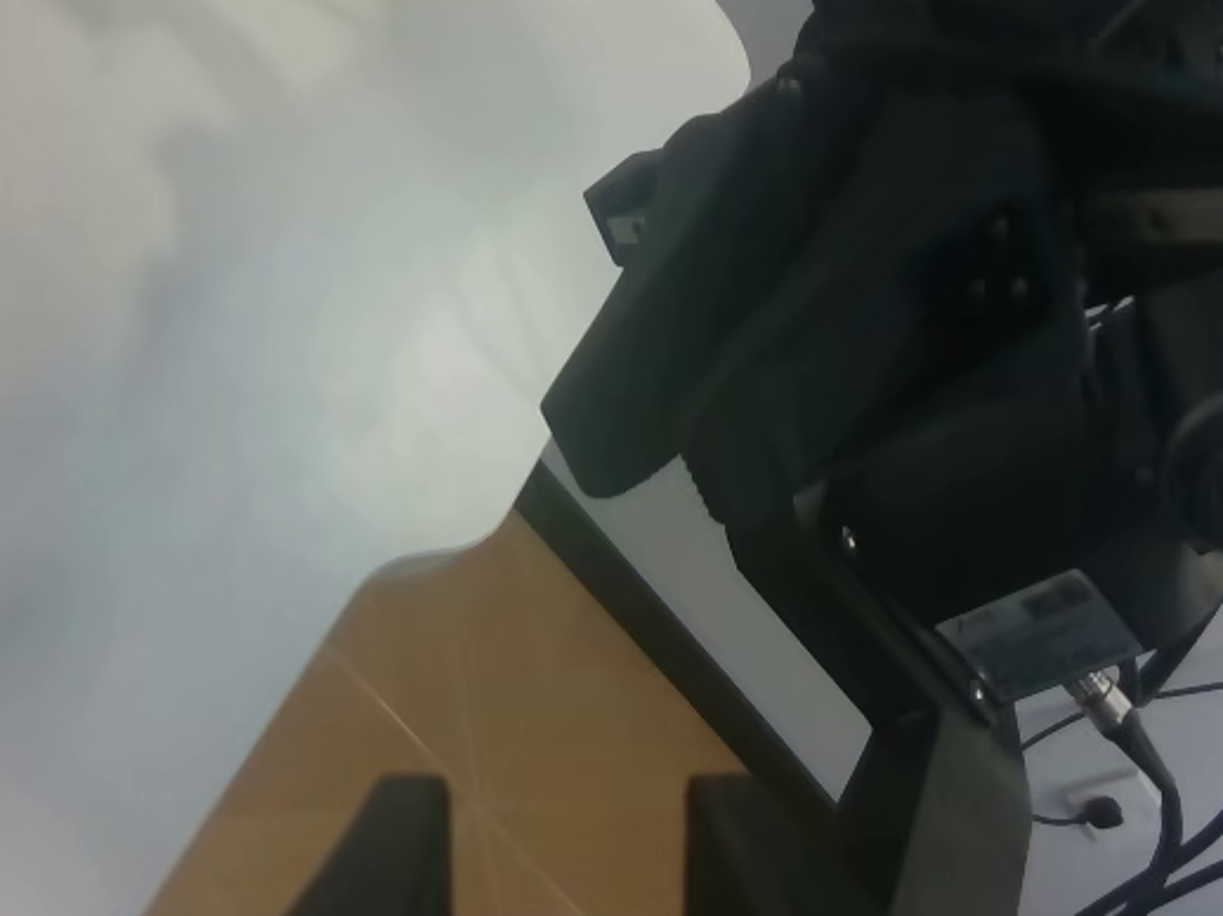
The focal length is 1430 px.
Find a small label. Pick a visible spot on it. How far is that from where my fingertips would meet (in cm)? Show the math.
Where the fingertips would meet: pixel (583, 811), depth ≈ 12.4 cm
Small label: pixel (1040, 626), depth ≈ 44.3 cm
Ahead = object depth - fingertip depth = 44.3 - 12.4 = 31.9 cm
Right of the fingertips ≈ 14.9 cm
Down from the fingertips ≈ 2.0 cm
Straight-line distance = √(ahead² + right² + down²) = √(31.9² + 14.9² + 2.0²) = 35.3 cm
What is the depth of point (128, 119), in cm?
34.2
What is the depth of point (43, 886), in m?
0.247
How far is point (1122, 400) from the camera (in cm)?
40.6
